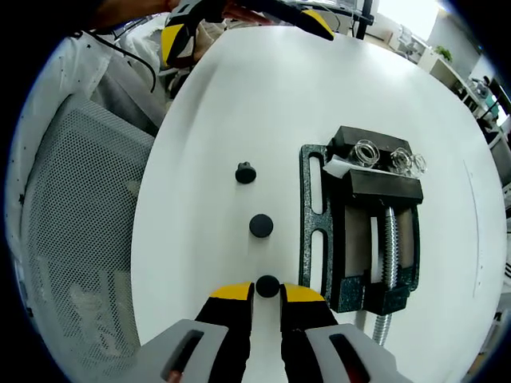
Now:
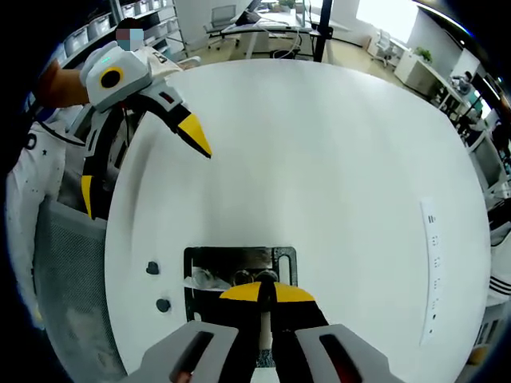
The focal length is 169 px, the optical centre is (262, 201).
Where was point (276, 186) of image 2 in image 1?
[377, 111]
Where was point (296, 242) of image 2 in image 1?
hidden
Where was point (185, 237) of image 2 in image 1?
[299, 136]
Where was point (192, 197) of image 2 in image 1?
[301, 103]
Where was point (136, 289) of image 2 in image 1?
[201, 213]
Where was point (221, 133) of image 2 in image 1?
[313, 66]
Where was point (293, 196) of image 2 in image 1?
[391, 122]
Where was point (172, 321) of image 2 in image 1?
[269, 259]
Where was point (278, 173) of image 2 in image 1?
[375, 103]
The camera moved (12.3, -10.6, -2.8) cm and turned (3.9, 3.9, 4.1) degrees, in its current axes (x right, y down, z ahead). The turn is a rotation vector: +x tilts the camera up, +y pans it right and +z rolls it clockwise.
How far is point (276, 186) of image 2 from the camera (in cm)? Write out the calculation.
Same point in image 1: (377, 111)
Lens distortion: too large to triangulate
Estimated depth ≈ 22.1 cm
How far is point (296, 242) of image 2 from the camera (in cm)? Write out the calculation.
Same point in image 1: hidden, so can't triangulate
Estimated depth ≈ 19.5 cm
